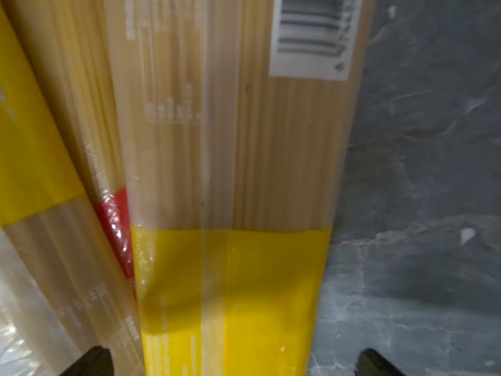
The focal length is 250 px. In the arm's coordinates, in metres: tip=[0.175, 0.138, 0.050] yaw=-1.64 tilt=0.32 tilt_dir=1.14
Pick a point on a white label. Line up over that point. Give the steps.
White label: pixel (316, 16)
Where the gripper would land: (240, 331)
Gap right in the picture ~ 0.019 m
Gap up in the picture ~ 0.104 m
Picture right, in the arm's axes = (cos(yaw), sin(yaw)) = (cos(-1.64), sin(-1.64)) = (-0.069, -0.998)
Picture up, in the arm's axes = (-sin(yaw), cos(yaw)) = (0.998, -0.069)
Move = gap right * picture right + gap up * picture up = 0.019 * (-0.069, -0.998) + 0.104 * (0.998, -0.069) = (0.102, -0.026) m
Goal = tip + move = (0.175, 0.138) + (0.102, -0.026) = (0.277, 0.112) m
Distance to move = sqrt(0.102**2 + (-0.026)**2) = 0.105 m
Lined up before the move (within 0.02 m)? 0.105 >= 0.02, so no
